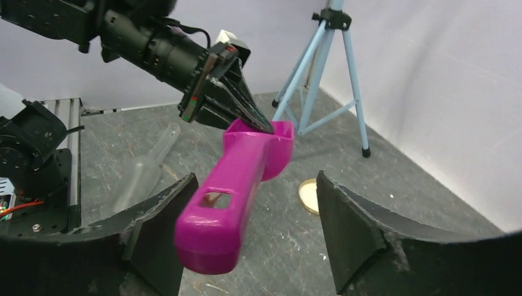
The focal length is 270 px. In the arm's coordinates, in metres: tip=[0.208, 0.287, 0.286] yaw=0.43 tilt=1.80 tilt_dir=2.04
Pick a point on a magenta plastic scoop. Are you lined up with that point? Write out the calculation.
Magenta plastic scoop: at (211, 227)
Going straight down, the gripper lands at: (256, 178)
Error right in the picture: about -0.019 m
Error up in the picture: about -0.057 m
Picture right, in the arm's axes = (cos(yaw), sin(yaw)) = (cos(0.43), sin(0.43)) = (0.909, 0.417)
Picture up, in the arm's axes = (-sin(yaw), cos(yaw)) = (-0.417, 0.909)
Move = error right * picture right + error up * picture up = -0.019 * (0.909, 0.417) + (-0.057) * (-0.417, 0.909) = (0.006, -0.060) m
New position = tip + move = (0.208, 0.287) + (0.006, -0.060) = (0.214, 0.227) m
Length of the move = sqrt(0.006^2 + (-0.060)^2) = 0.060 m
Lined up (within 0.02 m)? 0.060 >= 0.02, so no
